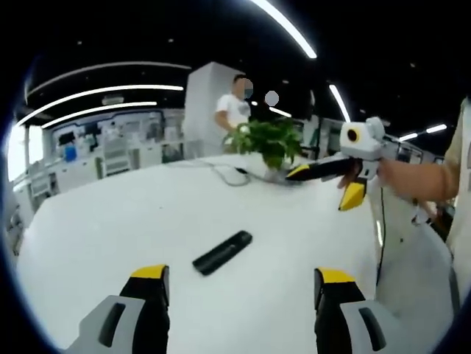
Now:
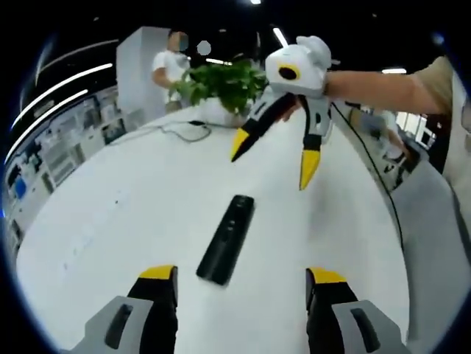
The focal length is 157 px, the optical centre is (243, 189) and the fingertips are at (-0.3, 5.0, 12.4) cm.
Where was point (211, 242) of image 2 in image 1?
[211, 250]
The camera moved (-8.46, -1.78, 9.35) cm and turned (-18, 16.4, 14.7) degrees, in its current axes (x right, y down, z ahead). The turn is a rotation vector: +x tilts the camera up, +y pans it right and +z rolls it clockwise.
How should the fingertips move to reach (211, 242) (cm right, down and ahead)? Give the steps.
Same point in image 1: (211, 250)
Lens distortion: small
Without the rotation = (211, 250) rotated by (18, -16.4, -14.7) degrees = (176, 213)
Disparity in x = 176 − 211 = -35 px
Pixels from centre = 176 − 243 = -67 px
Depth = (focal length × move right − pixels from centre × move ahead) / disparity = (157 × (-8.46) − (-67) × 9.35) / (-35) = (-1328.22 − (-626.45)) / (-35) = -701.77 / (-35) = 20.1 cm
Right of the camera ≈ -4.3 cm
Down from the camera ≈ 7.1 cm
From the fingertips = (right, down, depth) − fingertips = (-4.3, 7.1, 20.1) − (-0.3, 5.0, 12.4) = (-4.0, 2.1, 7.7) cm
Is that point where the fingertips would close? no
